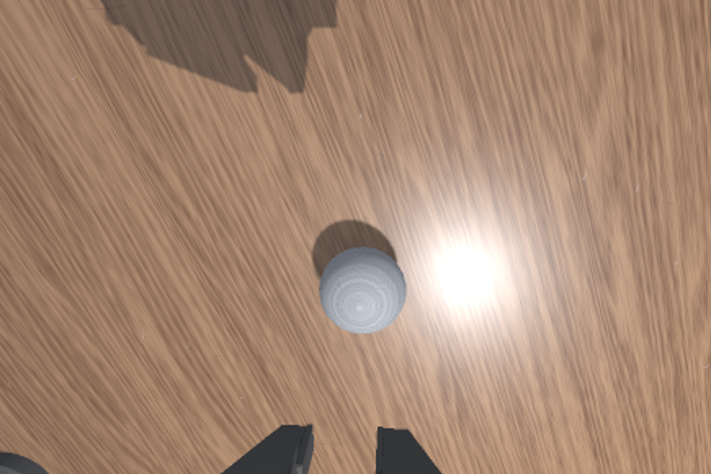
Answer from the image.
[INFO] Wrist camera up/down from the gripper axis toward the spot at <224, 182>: Up.
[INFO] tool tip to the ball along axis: 172 mm.
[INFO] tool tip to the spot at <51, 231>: 364 mm.
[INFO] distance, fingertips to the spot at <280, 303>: 259 mm.
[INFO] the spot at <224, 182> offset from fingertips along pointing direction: 238 mm.
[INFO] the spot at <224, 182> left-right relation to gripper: Left.
